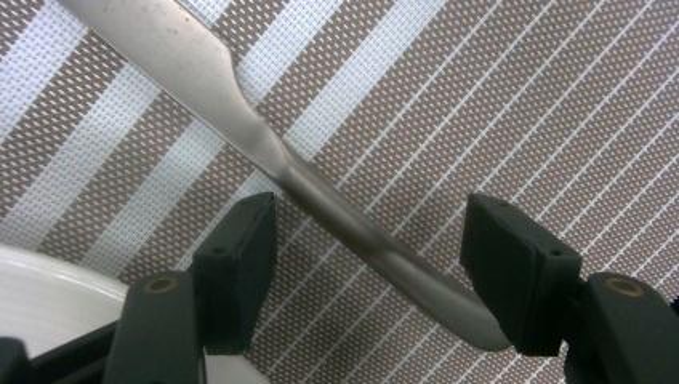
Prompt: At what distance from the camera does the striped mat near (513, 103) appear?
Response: Somewhere near 4.4 inches.

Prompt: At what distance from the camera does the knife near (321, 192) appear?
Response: Somewhere near 4.3 inches.

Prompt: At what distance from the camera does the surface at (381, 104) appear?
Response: Somewhere near 4.2 inches.

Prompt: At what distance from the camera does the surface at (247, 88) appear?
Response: Somewhere near 4.0 inches.

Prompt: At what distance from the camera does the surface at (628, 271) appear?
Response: Somewhere near 5.3 inches.

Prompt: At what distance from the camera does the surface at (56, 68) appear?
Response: Somewhere near 3.7 inches.

